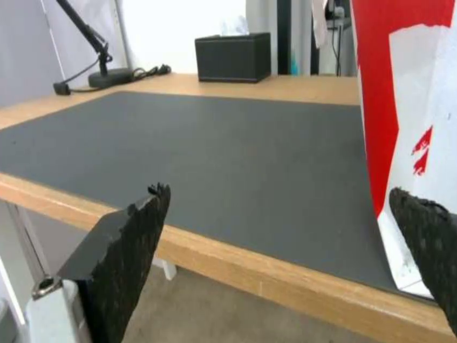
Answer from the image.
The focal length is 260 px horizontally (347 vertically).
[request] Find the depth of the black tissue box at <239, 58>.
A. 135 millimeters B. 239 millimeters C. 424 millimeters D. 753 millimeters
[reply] D
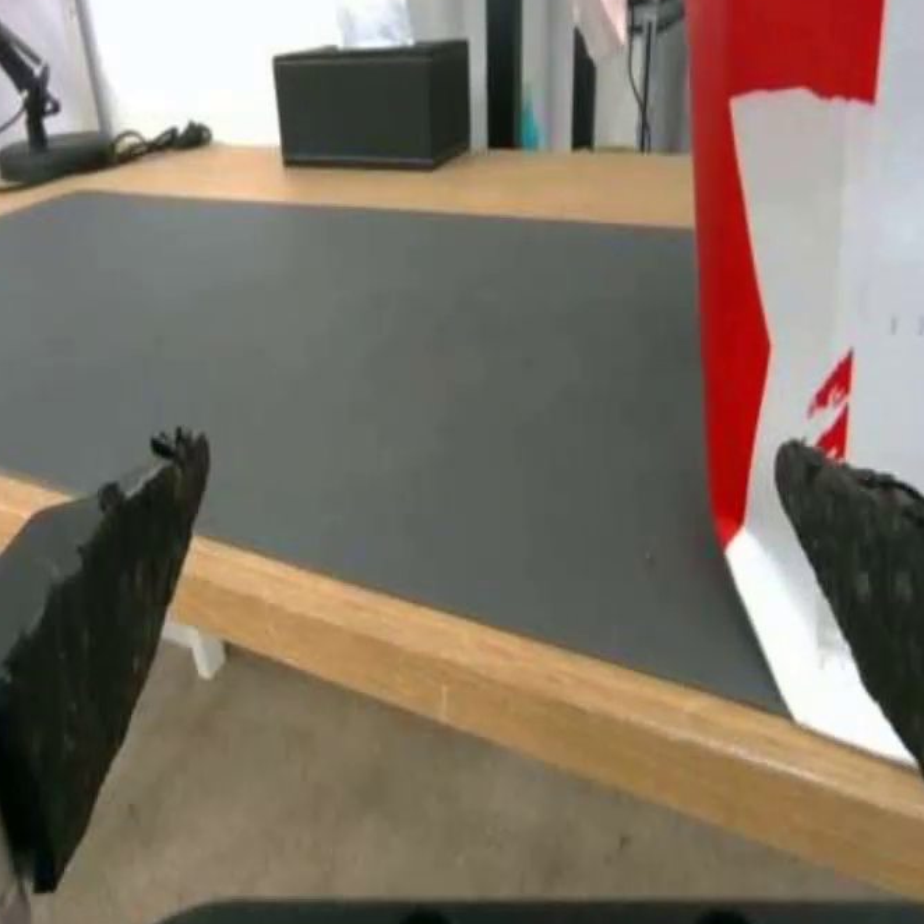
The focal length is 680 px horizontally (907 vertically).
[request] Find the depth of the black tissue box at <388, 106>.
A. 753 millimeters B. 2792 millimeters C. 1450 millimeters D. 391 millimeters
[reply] A
